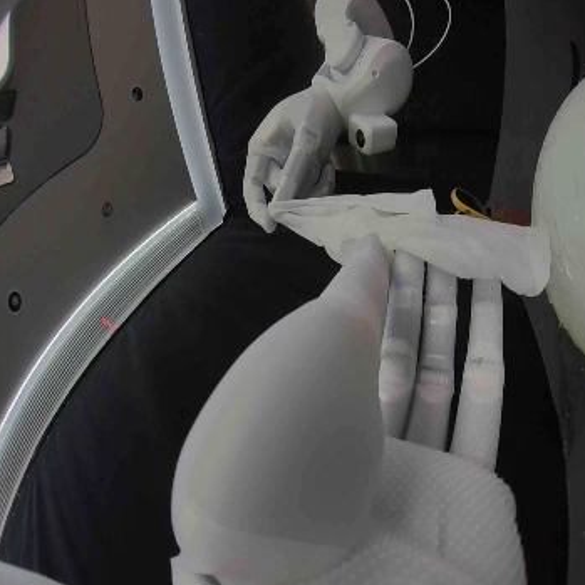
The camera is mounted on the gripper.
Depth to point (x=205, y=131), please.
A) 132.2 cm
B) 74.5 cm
A
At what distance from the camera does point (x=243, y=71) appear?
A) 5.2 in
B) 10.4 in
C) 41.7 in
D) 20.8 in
C
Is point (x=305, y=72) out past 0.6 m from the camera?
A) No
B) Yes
B
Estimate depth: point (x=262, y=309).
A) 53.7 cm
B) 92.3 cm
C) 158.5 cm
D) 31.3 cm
B
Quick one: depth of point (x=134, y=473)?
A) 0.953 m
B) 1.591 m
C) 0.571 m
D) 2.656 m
C
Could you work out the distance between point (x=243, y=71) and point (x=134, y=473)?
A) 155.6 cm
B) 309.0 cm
A
